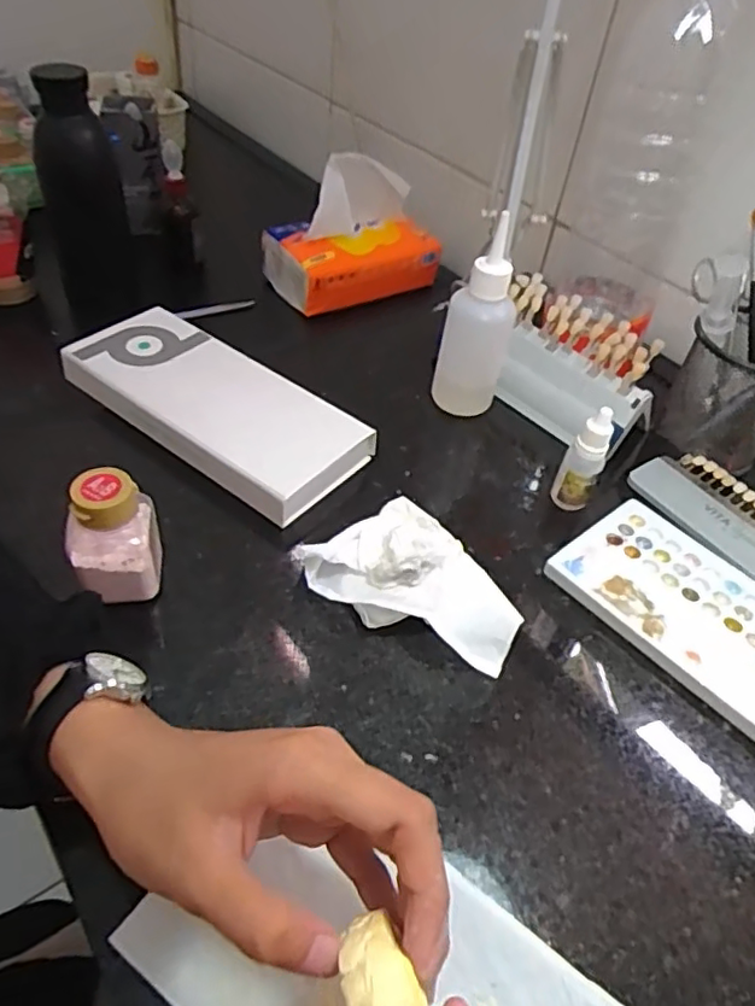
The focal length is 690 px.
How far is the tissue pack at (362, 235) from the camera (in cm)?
74.4
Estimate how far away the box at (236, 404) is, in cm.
48.4
